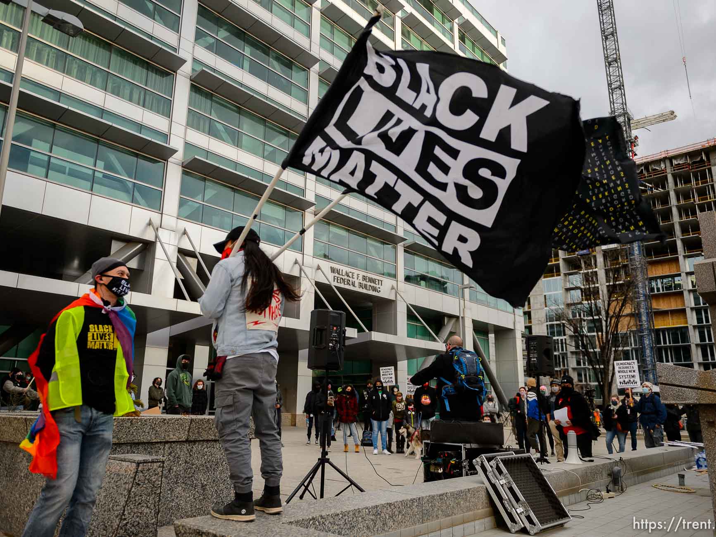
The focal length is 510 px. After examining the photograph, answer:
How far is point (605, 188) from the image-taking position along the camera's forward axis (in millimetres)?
5563

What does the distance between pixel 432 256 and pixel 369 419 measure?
21.5m

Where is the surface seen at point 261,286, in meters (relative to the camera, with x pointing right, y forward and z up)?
(-0.68, 3.57, -0.13)

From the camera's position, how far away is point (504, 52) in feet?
157

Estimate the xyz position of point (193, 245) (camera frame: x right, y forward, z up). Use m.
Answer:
(-7.10, 21.86, 0.97)

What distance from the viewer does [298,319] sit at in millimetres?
23386

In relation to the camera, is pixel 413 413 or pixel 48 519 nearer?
pixel 48 519

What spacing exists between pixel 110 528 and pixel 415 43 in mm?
40602

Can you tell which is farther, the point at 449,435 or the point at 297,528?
the point at 449,435

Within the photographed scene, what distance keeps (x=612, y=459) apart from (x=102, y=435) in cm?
869

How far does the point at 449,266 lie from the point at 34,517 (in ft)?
115

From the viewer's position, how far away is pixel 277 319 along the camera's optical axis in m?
3.78

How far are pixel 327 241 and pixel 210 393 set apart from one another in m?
10.4

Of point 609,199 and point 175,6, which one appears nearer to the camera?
point 609,199

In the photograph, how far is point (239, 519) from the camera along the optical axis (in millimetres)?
3235

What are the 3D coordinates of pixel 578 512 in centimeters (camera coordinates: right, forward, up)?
(287, 661, -317)

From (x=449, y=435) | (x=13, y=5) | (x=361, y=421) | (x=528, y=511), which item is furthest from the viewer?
(x=361, y=421)

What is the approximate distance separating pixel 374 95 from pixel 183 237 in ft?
64.4

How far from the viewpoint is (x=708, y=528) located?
225 inches

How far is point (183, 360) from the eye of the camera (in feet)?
42.5

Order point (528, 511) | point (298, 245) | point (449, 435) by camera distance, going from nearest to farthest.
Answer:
point (528, 511) → point (449, 435) → point (298, 245)

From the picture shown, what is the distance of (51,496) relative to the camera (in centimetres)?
293

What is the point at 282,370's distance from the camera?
29430 mm
